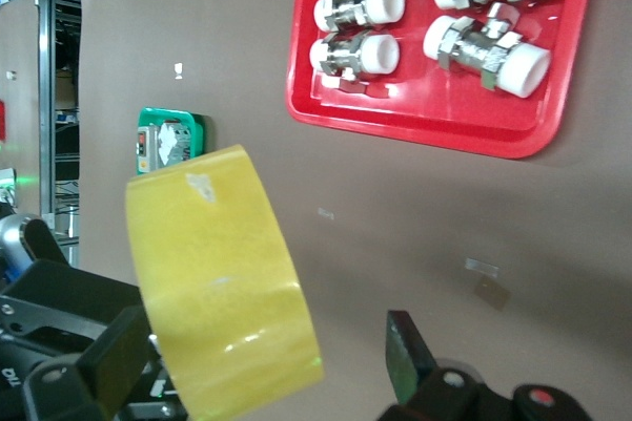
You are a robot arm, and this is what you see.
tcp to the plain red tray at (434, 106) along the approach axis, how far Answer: About 10.5 inches.
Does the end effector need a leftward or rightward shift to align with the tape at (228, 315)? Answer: Left.
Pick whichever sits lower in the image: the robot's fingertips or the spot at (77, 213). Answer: The robot's fingertips.
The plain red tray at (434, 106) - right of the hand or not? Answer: Yep.
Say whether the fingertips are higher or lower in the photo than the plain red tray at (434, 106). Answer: Lower.
